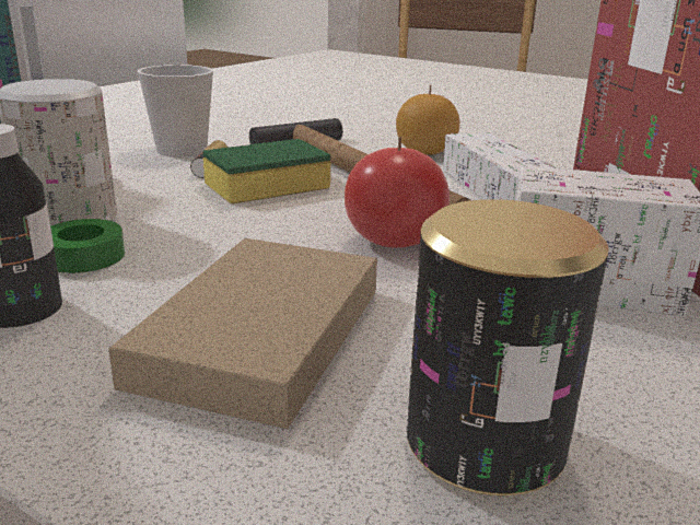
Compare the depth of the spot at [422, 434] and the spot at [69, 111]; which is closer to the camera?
spot at [422, 434]
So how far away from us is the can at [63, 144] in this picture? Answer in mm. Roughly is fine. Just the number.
503
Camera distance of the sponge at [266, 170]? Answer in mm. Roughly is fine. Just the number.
619
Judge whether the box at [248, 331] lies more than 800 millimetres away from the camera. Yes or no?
no
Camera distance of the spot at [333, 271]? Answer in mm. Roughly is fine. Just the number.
429
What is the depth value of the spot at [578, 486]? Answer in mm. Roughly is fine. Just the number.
297
